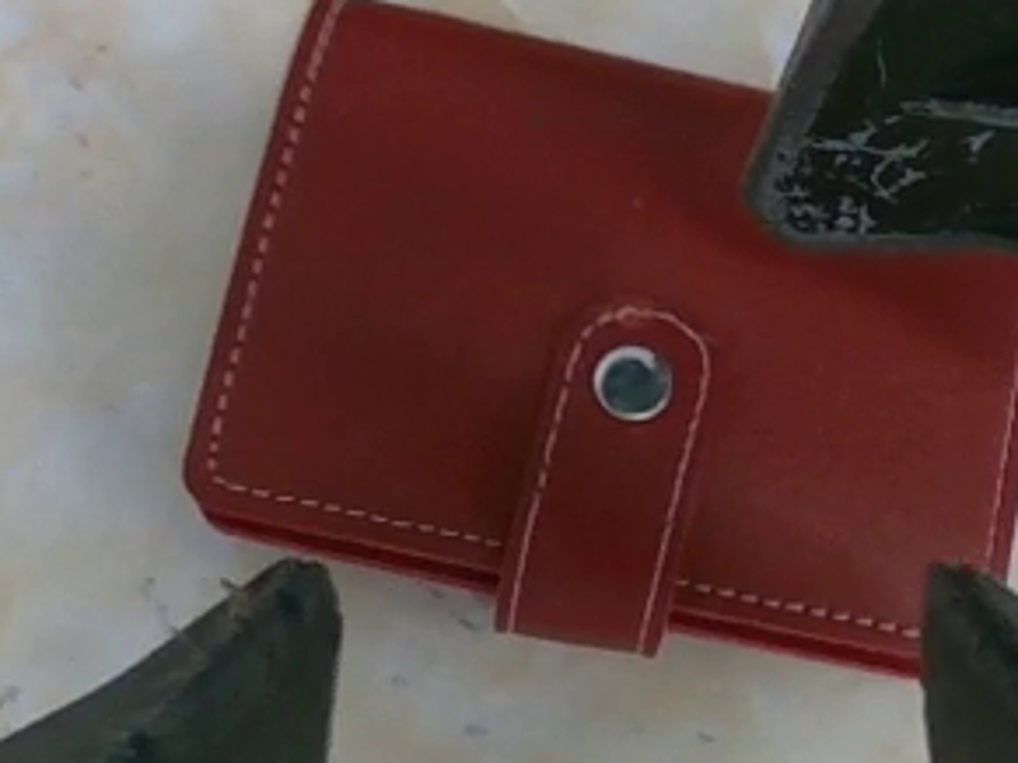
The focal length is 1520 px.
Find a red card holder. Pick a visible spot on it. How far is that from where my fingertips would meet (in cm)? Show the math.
Where the fingertips would meet: at (622, 606), depth ~ 14.9 cm
Red card holder: at (634, 418), depth ~ 18.7 cm
Forward = object depth - fingertip depth = 18.7 - 14.9 = 3.8 cm
Right of the fingertips ~ 0.2 cm
Down from the fingertips ~ -1.8 cm
Total distance = sqrt(forward**2 + right**2 + down**2) = sqrt(3.8**2 + 0.2**2 + (-1.8)**2) = 4.2 cm
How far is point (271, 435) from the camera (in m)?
0.188
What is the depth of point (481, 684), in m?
0.201
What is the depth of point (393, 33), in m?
0.203
